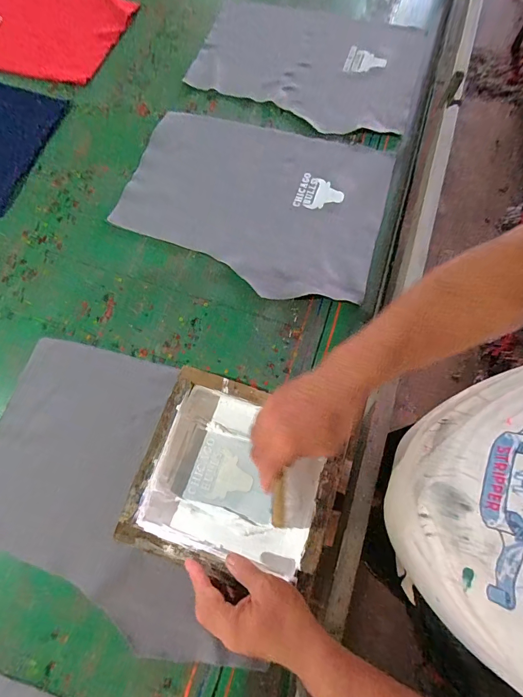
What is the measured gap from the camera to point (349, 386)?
1.171ft

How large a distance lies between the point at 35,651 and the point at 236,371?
45.0 cm

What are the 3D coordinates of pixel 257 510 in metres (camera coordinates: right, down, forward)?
(-0.007, 0.225, 0.464)

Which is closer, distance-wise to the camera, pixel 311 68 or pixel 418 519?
pixel 418 519

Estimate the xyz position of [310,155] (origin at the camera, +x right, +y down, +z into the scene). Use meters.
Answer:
(0.092, -0.362, 0.714)

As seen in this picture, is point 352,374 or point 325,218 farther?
point 325,218

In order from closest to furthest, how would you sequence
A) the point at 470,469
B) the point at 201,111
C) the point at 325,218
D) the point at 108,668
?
1. the point at 470,469
2. the point at 108,668
3. the point at 325,218
4. the point at 201,111

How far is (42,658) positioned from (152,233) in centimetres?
64.8

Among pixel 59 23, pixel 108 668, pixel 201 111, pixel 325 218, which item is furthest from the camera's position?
pixel 59 23

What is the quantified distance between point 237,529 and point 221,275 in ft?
1.316

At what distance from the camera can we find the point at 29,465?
493 millimetres

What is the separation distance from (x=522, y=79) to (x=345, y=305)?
2373mm

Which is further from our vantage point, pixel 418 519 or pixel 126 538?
pixel 126 538

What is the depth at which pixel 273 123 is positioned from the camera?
756 millimetres

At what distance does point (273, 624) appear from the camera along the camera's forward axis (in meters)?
0.340

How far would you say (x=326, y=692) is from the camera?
1.010 feet

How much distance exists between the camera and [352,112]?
0.765 m

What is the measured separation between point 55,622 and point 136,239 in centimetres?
59.7

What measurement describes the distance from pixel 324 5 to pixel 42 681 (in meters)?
1.370

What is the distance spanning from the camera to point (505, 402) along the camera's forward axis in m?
0.337

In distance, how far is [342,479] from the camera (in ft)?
1.480

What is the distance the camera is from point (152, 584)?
17.10 inches

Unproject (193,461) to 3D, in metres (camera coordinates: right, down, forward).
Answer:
(-0.101, 0.170, 0.502)
